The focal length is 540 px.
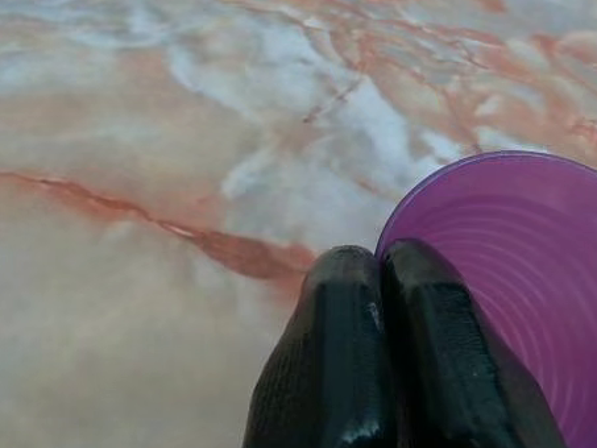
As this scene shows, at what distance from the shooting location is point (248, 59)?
269mm

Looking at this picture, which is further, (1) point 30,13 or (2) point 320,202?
(1) point 30,13

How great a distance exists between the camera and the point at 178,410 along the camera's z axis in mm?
172

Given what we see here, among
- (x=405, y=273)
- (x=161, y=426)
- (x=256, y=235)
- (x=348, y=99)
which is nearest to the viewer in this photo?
(x=405, y=273)

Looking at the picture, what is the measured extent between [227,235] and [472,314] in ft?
0.494

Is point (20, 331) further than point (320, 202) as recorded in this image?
No

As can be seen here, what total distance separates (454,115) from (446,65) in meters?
0.038

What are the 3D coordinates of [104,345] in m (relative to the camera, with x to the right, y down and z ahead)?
(-0.064, 0.040, 0.183)

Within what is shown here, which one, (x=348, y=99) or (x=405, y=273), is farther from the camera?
(x=348, y=99)

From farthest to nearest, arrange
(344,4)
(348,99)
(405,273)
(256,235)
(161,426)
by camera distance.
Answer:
(344,4) > (348,99) > (256,235) > (161,426) > (405,273)

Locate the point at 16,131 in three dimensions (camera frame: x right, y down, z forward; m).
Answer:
(-0.117, -0.039, 0.232)

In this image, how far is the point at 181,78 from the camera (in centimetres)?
25.8

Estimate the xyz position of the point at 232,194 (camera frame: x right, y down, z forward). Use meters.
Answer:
(-0.026, -0.012, 0.221)

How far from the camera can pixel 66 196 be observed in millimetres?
215

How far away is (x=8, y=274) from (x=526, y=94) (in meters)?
0.248

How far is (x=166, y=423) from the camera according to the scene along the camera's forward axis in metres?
0.170

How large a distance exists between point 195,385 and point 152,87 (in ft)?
0.466

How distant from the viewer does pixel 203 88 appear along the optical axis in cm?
25.5

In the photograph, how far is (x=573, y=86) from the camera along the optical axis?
28.0cm

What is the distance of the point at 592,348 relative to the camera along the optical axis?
0.133 m

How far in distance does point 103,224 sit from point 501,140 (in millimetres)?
180

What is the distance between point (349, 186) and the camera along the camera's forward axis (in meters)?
0.228

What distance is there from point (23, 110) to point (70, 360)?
0.393ft
